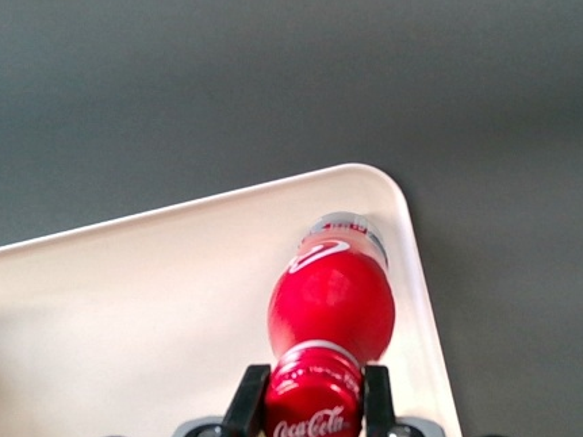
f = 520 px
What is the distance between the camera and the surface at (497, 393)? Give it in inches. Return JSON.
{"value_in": 12.9}
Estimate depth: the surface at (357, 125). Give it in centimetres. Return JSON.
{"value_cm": 33.9}
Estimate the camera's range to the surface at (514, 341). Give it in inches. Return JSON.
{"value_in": 12.8}
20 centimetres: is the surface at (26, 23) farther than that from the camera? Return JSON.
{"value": true}
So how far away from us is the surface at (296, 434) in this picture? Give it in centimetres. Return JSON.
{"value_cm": 13.6}
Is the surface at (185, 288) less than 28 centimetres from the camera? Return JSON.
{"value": false}
